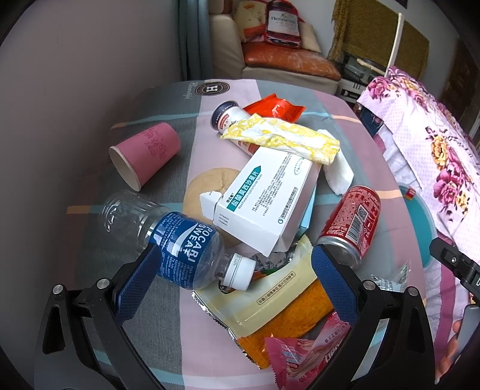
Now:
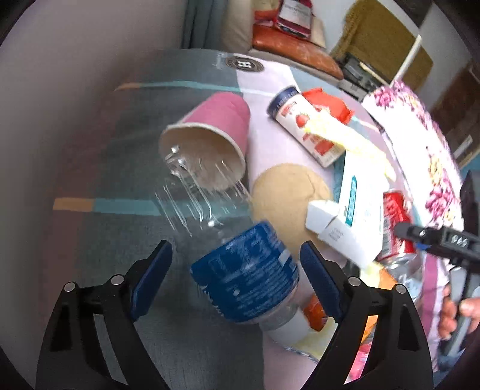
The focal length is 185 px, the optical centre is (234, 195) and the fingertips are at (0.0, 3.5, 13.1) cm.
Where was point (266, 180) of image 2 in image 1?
[190, 184]
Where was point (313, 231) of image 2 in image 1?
[209, 218]
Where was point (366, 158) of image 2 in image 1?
[286, 148]
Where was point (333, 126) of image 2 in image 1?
[255, 127]
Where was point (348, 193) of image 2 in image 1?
[242, 182]
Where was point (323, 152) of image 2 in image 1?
[254, 151]
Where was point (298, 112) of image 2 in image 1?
[230, 123]
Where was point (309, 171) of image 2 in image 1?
[228, 171]
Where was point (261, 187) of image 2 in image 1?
[188, 190]
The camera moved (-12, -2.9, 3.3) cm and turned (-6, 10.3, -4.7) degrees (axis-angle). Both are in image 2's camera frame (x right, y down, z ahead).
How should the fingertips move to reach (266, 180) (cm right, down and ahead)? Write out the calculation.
Match in image 1: (190, 184)
Lens distortion: small
With the camera's turn undone = (190, 184) rotated by (6, -10.3, 4.7) degrees = (154, 158)
Shift in x = 154 - 266 = -112 px
Pixels from centre = 154 - 234 = -80 px
Depth = (focal length × move right - pixels from centre × move ahead) / shift = (185 × (-12) - (-80) × 3.3) / (-112) = (-2220 - (-264)) / (-112) = -1956 / (-112) = 17.5 cm
Right of the camera = (x - centre x) × depth / focal length = (266 - 234) × 17.5 / 185 = 3.0 cm
Down from the camera = (y - centre y) × depth / focal length = (180 - 195) × 17.5 / 185 = -1.4 cm
From the fingertips = (right, down, depth) - fingertips = (3.0, -1.4, 17.5) - (0.0, 3.5, 13.1) = (3.0, -4.9, 4.4) cm
If I closed now, would that point be between the fingertips? no
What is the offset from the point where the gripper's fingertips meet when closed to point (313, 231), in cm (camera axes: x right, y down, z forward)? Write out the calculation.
Match in image 1: (209, 218)
Lens distortion: small
With the camera's turn undone = (209, 218) rotated by (6, -10.3, 4.7) degrees = (173, 195)
Shift in x = 173 - 313 = -140 px
Pixels from centre = 173 - 234 = -61 px
Depth = (focal length × move right - pixels from centre × move ahead) / shift = (185 × (-12) - (-61) × 3.3) / (-140) = (-2220 - (-201.3)) / (-140) = -2018.7 / (-140) = 14.4 cm
Right of the camera ≈ 6.7 cm
Down from the camera ≈ 3.0 cm
From the fingertips = (right, down, depth) - fingertips = (6.7, 3.0, 14.4) - (0.0, 3.5, 13.1) = (6.7, -0.5, 1.3) cm
If I closed now, would that point be between the fingertips? no
